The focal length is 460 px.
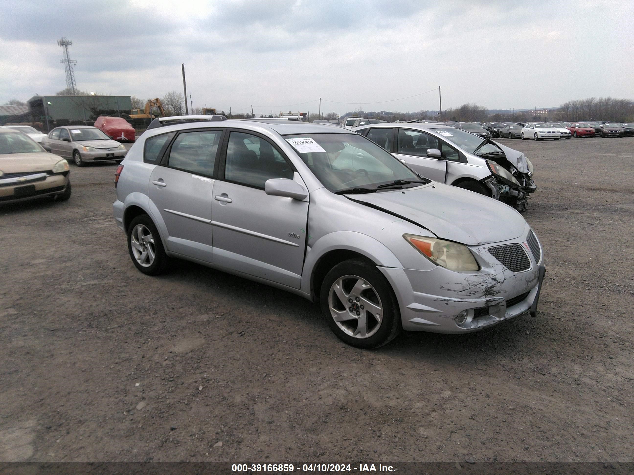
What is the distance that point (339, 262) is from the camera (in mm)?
3719

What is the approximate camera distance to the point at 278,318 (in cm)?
416

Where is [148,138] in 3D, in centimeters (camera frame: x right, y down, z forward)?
(-195, -115, 529)

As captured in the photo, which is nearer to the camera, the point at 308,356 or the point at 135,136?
the point at 308,356

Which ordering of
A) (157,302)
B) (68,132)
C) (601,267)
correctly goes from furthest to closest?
(68,132) → (601,267) → (157,302)

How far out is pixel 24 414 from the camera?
2814mm

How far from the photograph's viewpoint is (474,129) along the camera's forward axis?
88.3 ft

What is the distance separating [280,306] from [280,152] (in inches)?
58.5

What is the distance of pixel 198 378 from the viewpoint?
10.5 feet

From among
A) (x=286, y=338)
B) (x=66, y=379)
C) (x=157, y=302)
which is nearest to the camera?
(x=66, y=379)

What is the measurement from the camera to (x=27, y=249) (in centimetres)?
638

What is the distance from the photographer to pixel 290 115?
74.2 ft

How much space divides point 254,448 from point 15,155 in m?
9.10

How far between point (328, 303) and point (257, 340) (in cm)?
68

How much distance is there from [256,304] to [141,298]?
47.3 inches

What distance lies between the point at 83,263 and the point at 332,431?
4433mm

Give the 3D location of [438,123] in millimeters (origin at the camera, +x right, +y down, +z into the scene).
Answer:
(2725, -2560, 10227)

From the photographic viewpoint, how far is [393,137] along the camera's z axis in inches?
342

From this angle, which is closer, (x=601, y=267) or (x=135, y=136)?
(x=601, y=267)

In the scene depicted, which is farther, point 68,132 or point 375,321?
point 68,132

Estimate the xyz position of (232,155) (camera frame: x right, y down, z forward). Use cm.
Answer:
(-80, -79, 436)

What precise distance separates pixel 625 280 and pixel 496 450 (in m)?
3.54

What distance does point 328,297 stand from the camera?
3637 mm
